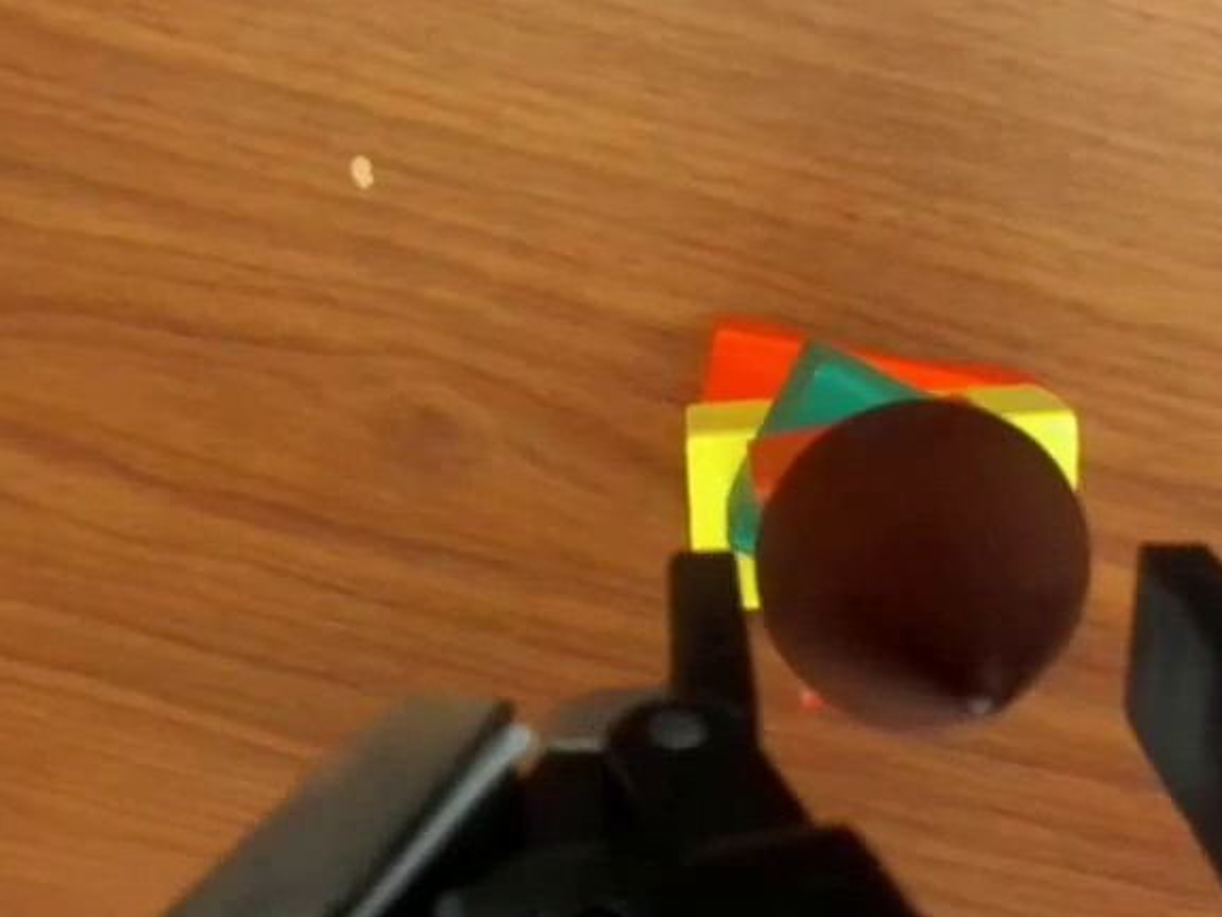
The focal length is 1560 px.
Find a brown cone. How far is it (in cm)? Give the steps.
Pixel: (926, 535)
Edge pixels: (803, 680), (1039, 445)
Apparent size = sqrt((1039 - 803)^2 + (680 - 445)^2) = 333 px
Physical size ≈ 3.7 cm
Distance from the camera = focal length * physical size / apparent size = 1560 * 3.7 / 333 = 17.3 cm
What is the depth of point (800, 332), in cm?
29.3
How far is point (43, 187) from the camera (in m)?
0.29
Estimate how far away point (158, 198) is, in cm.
29.1
